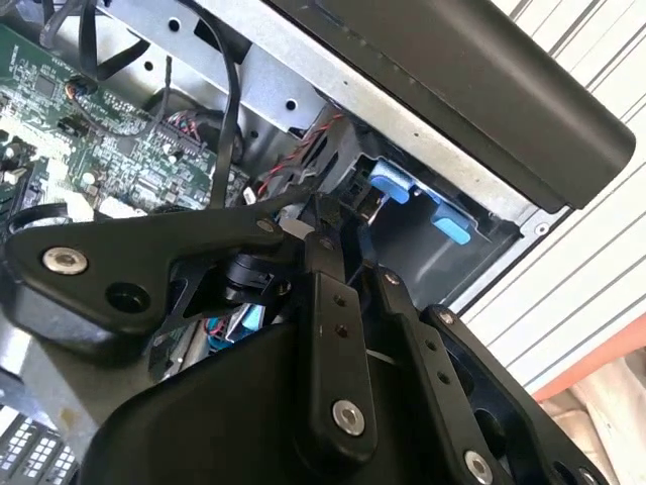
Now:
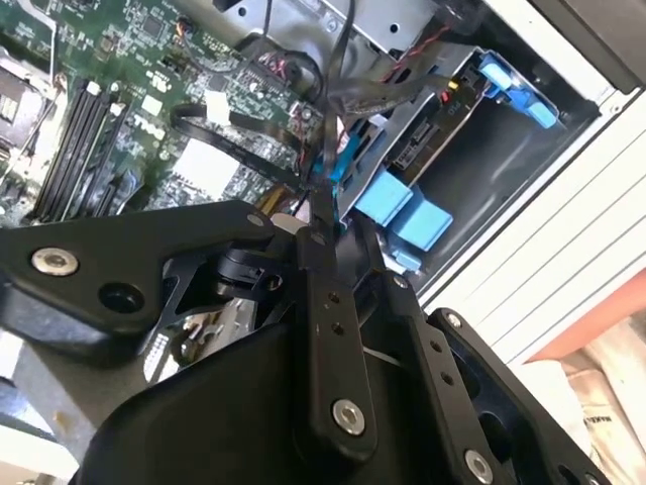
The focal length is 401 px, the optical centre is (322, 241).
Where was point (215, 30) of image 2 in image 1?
[118, 88]
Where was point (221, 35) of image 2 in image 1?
[125, 93]
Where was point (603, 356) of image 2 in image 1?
[591, 396]
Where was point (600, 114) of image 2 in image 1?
[521, 235]
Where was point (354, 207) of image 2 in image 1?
[242, 323]
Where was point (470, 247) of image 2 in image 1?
hidden
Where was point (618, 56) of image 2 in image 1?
[534, 173]
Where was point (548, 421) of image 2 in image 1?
on the gripper
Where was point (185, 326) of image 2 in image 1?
hidden
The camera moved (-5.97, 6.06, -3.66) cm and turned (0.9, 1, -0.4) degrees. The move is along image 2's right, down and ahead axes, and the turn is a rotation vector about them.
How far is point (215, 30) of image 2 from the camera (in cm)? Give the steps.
In image 1: (118, 88)
Lens distortion: small
Without the rotation = (118, 88) rotated by (-0.9, -1, 0.4) degrees = (111, 92)
Shift in x = 111 - 215 = -104 px
Pixels from centre = 111 - 322 = -211 px
Depth = (focal length * move right - pixels from centre * move ahead) / shift = (401 * (-5.97) - (-211) * (-3.66)) / (-104) = (-2393.97 - 772.26) / (-104) = -3166.23 / (-104) = 30.4 cm
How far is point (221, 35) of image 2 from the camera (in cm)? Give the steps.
In image 1: (125, 93)
Lens distortion: small
Without the rotation = (125, 93) rotated by (-0.9, -1, 0.4) degrees = (118, 97)
Shift in x = 118 - 221 = -103 px
Pixels from centre = 118 - 322 = -204 px
Depth = (focal length * move right - pixels from centre * move ahead) / shift = (401 * (-5.97) - (-204) * (-3.66)) / (-103) = (-2393.97 - 746.64) / (-103) = -3140.61 / (-103) = 30.5 cm
